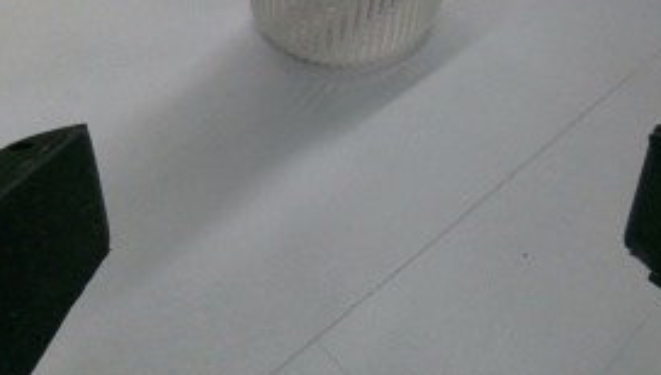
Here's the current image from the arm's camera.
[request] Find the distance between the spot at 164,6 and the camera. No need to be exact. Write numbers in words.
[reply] Three hundred forty-four millimetres
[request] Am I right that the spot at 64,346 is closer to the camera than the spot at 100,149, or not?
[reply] Yes
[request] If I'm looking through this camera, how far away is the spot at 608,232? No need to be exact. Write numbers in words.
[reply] Two hundred seventy millimetres
